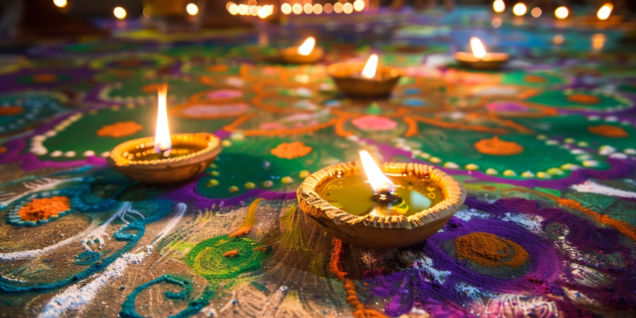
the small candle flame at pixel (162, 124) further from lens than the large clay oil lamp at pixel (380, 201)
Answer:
Yes
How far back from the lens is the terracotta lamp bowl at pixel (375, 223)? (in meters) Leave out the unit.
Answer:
0.224
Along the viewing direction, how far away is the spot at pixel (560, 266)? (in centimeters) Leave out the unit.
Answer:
24.6
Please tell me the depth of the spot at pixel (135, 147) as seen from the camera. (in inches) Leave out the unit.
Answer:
13.1
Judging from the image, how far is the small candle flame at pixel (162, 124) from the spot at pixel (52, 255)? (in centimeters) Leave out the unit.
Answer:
10.1
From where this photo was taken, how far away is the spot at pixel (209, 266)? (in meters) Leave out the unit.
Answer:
0.250
